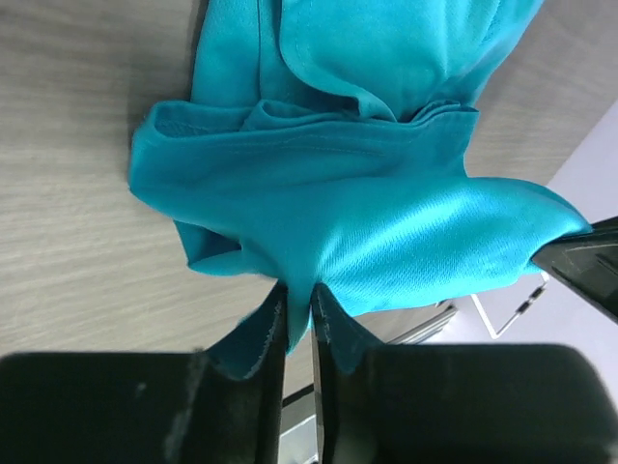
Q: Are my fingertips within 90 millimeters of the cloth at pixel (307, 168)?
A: Yep
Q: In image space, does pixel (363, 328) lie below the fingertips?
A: Yep
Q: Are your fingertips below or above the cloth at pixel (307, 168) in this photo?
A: Below
